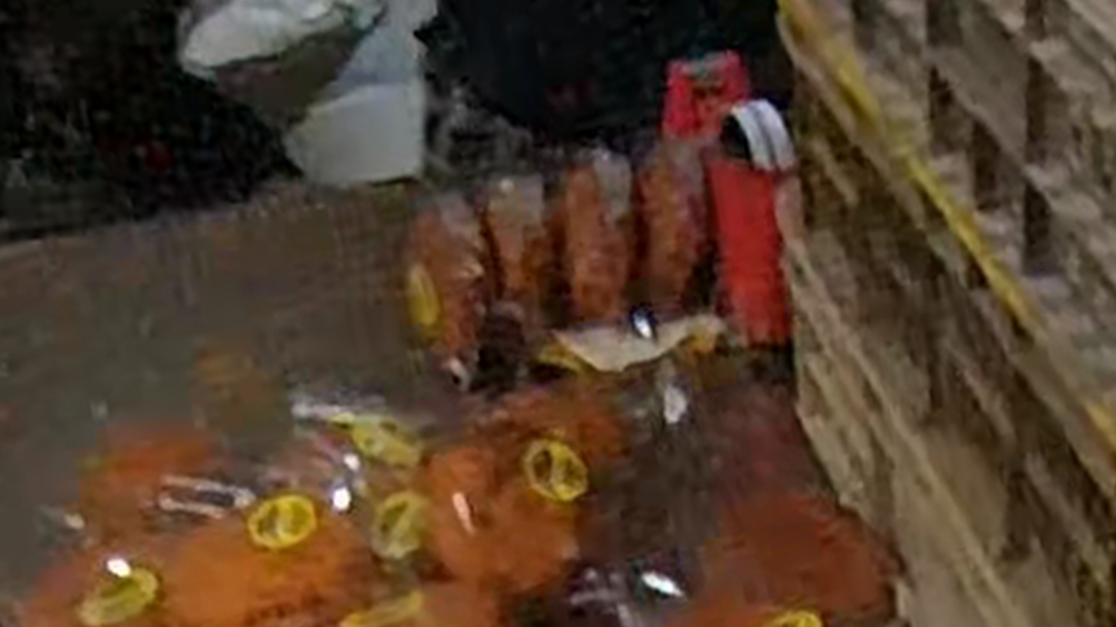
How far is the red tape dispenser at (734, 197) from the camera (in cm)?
118.1
